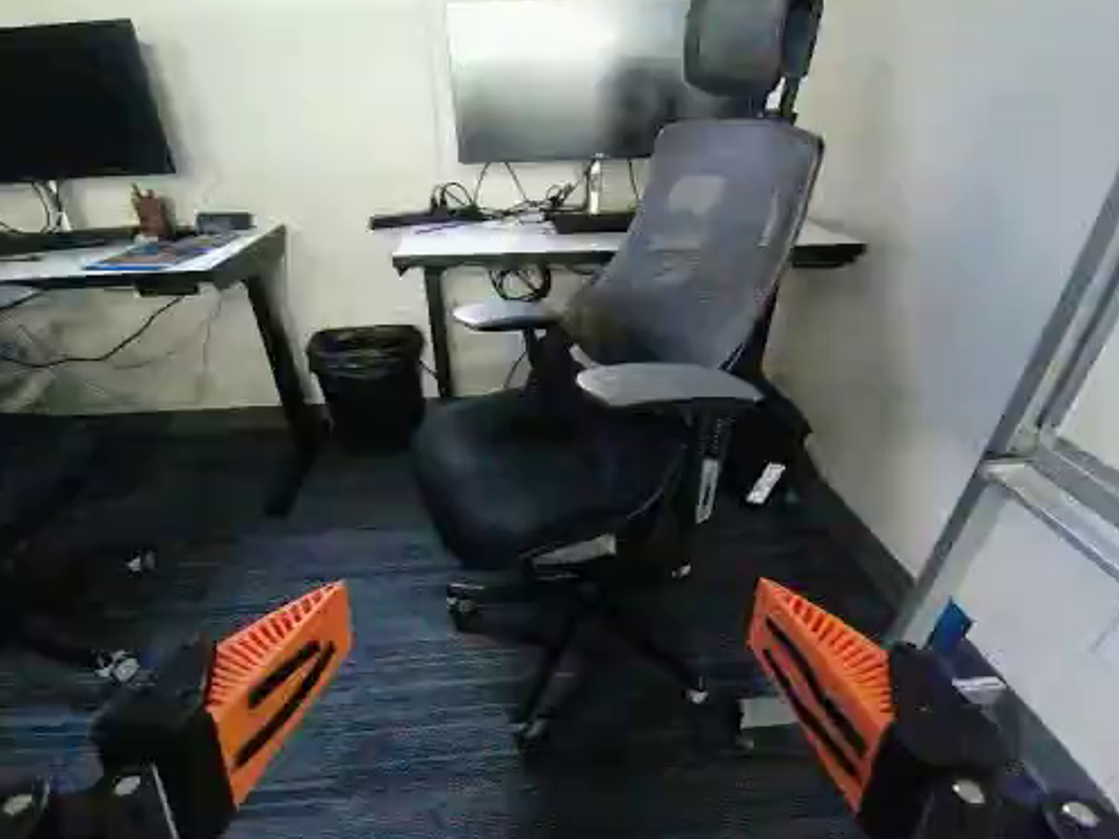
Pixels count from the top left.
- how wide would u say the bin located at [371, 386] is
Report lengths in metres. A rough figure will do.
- roughly 0.33 metres
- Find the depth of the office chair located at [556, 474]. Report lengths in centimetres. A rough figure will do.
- roughly 91 centimetres
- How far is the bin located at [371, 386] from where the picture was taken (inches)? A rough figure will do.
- roughly 73 inches
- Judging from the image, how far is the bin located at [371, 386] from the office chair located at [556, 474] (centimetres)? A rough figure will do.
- roughly 116 centimetres
